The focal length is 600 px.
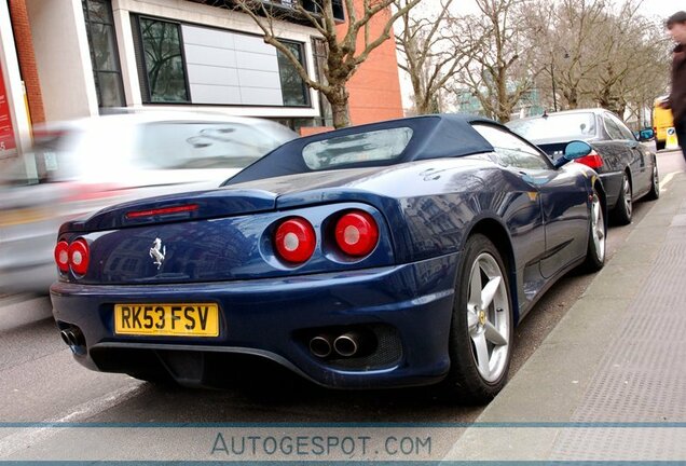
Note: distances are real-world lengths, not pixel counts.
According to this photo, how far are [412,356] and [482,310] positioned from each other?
24.7 inches

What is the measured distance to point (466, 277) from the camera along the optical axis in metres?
2.54

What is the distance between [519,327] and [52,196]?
3.77 metres

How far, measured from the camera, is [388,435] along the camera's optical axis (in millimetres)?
2514

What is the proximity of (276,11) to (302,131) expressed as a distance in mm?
5333

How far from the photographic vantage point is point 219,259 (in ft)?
7.84

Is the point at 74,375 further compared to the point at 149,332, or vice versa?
the point at 74,375

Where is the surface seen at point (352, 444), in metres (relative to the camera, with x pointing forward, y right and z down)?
(2.48, 0.04, 0.87)

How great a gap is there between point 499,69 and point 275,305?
2855 cm

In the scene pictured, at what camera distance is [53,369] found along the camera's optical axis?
4066mm

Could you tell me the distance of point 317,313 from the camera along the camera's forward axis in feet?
7.29

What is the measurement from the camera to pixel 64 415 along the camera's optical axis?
319 cm

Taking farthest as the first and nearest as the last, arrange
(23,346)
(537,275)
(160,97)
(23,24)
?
(160,97) > (23,24) > (23,346) > (537,275)

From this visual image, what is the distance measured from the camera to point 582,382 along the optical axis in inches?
107

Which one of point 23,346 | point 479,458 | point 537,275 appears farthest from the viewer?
point 23,346

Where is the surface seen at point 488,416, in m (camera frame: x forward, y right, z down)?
(2.50, 0.60, 0.76)

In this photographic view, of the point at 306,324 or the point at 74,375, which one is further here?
the point at 74,375

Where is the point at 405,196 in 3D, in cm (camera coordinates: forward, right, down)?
(236, 24, -14)

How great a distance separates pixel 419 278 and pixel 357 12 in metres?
27.9

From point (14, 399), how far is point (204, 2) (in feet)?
63.8

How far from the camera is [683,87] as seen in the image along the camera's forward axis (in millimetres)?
3447

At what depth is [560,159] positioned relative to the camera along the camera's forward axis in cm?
462
